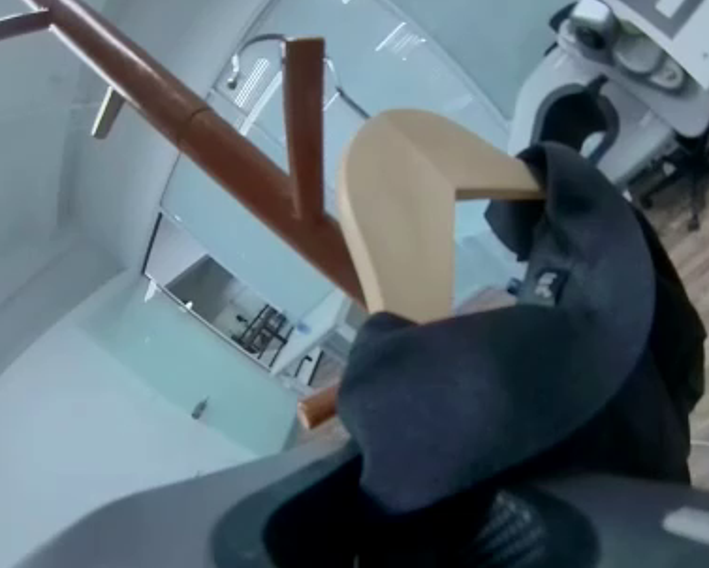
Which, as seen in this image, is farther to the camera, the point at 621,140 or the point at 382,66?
the point at 382,66

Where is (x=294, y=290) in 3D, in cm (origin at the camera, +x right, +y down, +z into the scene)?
(-50.2, 5.2, 236.7)

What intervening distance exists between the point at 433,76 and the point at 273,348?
3.17m

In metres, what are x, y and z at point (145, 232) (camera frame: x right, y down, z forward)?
(-1.938, -0.501, 2.380)

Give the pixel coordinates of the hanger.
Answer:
(416, 209)

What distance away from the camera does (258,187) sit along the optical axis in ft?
0.53

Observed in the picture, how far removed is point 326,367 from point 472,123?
2.87 meters

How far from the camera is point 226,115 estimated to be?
1781mm

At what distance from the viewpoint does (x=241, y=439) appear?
7.713ft

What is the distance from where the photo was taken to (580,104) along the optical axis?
131 mm

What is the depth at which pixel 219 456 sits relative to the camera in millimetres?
2133

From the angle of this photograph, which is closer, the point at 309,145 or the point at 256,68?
the point at 309,145

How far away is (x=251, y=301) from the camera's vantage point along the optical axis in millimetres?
3505

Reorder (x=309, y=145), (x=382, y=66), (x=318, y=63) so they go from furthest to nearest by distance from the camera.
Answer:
1. (x=382, y=66)
2. (x=309, y=145)
3. (x=318, y=63)

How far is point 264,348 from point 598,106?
11.614 ft

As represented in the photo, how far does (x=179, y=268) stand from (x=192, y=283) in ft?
1.10

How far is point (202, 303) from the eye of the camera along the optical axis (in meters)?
3.16

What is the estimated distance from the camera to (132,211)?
2.28 meters
